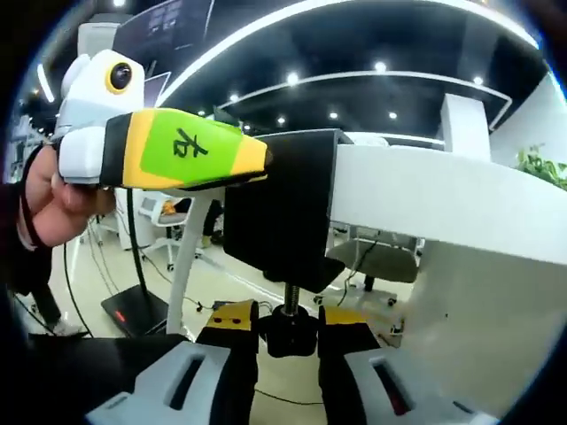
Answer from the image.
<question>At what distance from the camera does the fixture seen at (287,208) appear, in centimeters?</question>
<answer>6 cm</answer>
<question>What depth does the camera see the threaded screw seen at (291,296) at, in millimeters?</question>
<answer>92 mm</answer>
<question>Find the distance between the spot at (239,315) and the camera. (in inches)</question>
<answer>3 in</answer>
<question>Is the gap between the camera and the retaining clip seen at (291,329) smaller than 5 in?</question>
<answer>yep</answer>
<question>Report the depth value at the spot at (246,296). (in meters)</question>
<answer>1.13 m</answer>
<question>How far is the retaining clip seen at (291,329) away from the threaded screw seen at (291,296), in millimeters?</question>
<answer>20 mm</answer>
